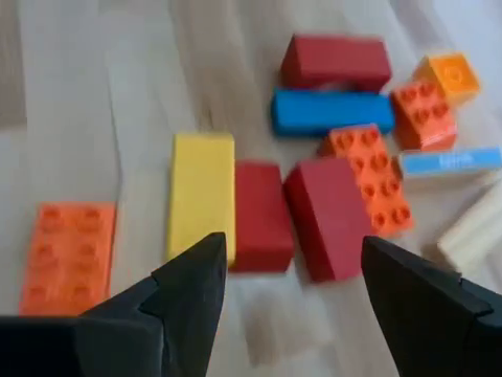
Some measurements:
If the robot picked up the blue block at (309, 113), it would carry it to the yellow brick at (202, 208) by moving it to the left in the frame.
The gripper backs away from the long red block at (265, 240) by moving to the right.
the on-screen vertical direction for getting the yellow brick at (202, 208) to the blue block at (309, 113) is up
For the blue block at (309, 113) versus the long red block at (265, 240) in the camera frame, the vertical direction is up.
